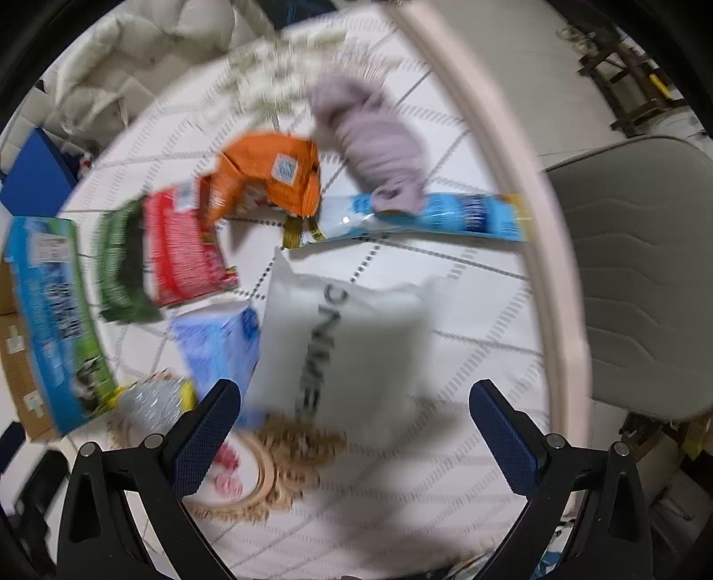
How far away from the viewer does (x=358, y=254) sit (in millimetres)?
185

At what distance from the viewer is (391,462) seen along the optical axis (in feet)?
0.68

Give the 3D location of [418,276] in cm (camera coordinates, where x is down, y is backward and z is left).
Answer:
(-1.8, -18.4, -4.4)

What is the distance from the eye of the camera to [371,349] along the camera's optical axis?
18.9 centimetres

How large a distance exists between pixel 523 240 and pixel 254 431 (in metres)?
0.27

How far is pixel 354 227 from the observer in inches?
7.15

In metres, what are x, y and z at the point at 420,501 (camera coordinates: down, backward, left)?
(0.192, -0.210, -0.064)

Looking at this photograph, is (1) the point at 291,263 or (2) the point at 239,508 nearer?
(1) the point at 291,263

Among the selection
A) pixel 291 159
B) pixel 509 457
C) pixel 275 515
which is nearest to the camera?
pixel 509 457

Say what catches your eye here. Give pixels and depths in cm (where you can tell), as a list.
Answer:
- grey chair [646,277]
- white pillow pack [348,344]: 18.7 cm
- long blue tube pack [437,217]: 17.3 cm

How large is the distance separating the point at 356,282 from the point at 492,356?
11.7 cm

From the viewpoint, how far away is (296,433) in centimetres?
20.8

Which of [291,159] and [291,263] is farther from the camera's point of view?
[291,263]

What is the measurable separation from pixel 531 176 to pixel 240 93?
255 mm

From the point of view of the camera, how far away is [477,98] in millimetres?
161

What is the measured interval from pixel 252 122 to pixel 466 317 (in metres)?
0.23

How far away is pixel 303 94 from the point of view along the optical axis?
0.17 metres

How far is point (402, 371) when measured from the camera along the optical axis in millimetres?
193
